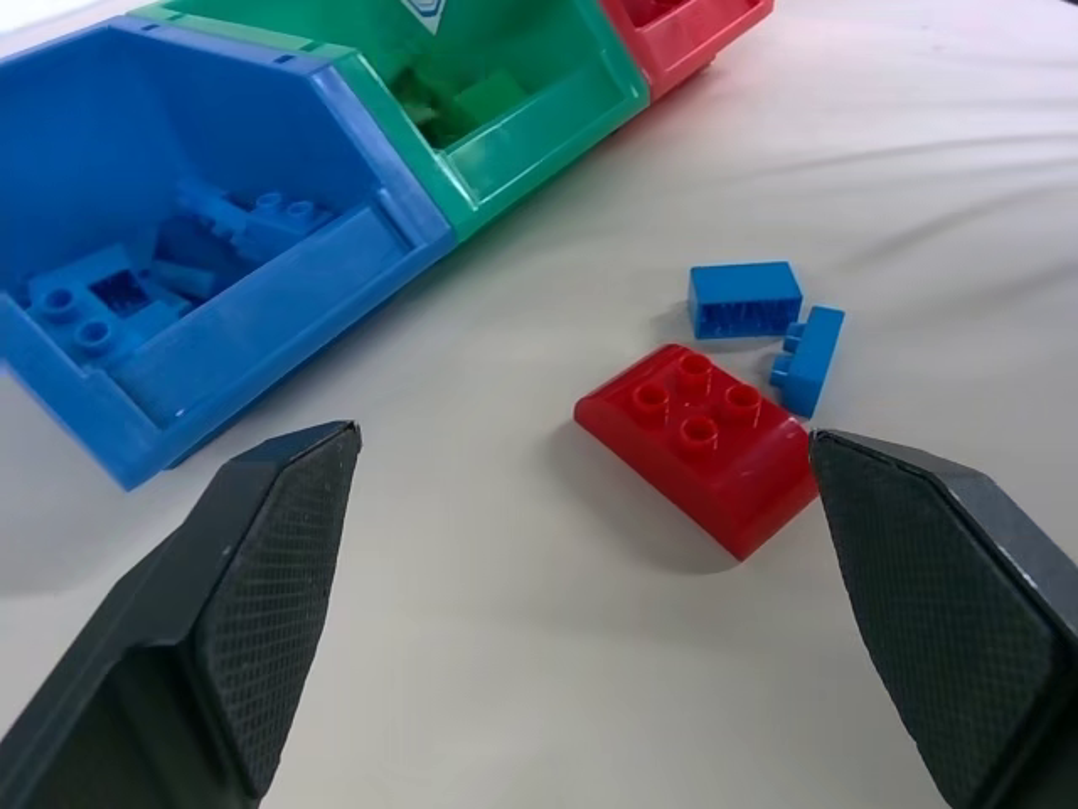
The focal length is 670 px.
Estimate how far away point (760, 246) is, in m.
0.237
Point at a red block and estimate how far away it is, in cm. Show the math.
Position in the image: (698, 430)
Edge pixels: (626, 370), (796, 514)
Apparent size = sqrt((796 - 626)**2 + (514 - 370)**2) = 223 px
Actual size ~ 5.7 cm
Distance from the camera = focal length * actual size / apparent size = 670 * 5.7 / 223 = 17.1 cm
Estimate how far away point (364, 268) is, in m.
0.202
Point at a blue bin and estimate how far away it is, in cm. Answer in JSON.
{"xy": [208, 206], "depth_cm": 25.5}
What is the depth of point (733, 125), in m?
0.302
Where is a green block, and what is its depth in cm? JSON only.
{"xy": [526, 101], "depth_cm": 25.4}
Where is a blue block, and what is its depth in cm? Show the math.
Position in the image: (735, 299)
Edge pixels: (689, 304), (801, 297)
Apparent size = sqrt((801 - 689)**2 + (304 - 297)**2) = 112 px
Actual size ~ 3.4 cm
Distance from the camera = focal length * actual size / apparent size = 670 * 3.4 / 112 = 20.3 cm
